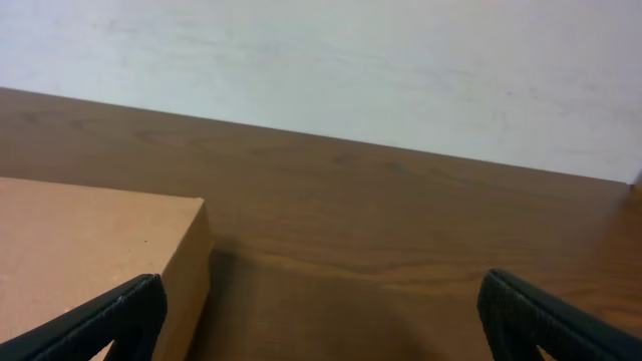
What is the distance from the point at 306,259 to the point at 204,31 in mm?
426

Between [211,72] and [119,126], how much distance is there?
17.9cm

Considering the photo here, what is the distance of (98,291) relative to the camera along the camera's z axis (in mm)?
165

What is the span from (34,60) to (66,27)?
0.11 meters

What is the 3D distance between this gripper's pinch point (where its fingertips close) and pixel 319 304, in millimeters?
215

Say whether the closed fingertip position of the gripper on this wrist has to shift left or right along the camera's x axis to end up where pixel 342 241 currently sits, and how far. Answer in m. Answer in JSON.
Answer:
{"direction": "right", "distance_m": 0.028}

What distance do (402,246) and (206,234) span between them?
227 mm

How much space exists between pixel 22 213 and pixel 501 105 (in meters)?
0.63

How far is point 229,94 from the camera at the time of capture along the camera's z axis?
1.943 ft

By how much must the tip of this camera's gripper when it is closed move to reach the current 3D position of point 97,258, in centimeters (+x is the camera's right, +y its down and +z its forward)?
(-12.5, 1.0, 8.9)

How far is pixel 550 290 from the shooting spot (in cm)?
34.5

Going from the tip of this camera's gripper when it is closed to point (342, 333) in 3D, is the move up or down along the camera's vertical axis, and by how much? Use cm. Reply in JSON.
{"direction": "down", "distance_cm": 9.5}

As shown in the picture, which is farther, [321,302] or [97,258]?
[321,302]

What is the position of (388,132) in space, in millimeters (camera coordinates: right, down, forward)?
(130, -85, 599)

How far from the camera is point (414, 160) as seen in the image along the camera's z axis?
22.75 inches

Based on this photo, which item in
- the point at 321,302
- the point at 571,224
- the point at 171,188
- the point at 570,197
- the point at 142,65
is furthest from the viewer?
the point at 142,65

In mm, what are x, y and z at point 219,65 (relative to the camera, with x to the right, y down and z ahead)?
(-173, -198, 568)

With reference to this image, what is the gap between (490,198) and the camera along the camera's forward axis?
49.9 centimetres

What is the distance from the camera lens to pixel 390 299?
0.31m

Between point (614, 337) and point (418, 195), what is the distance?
43.4cm

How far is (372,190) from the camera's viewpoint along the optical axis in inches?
18.69

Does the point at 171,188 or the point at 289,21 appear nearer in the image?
the point at 171,188

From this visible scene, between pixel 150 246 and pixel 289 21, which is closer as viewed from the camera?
pixel 150 246

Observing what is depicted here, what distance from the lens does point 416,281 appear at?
1.090 ft

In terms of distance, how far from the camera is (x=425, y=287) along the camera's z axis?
0.33 meters

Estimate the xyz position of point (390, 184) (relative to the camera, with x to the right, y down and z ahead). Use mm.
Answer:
(111, 8, 496)

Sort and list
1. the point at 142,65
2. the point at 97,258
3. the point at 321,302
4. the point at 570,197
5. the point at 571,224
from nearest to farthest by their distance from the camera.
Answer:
1. the point at 97,258
2. the point at 321,302
3. the point at 571,224
4. the point at 570,197
5. the point at 142,65
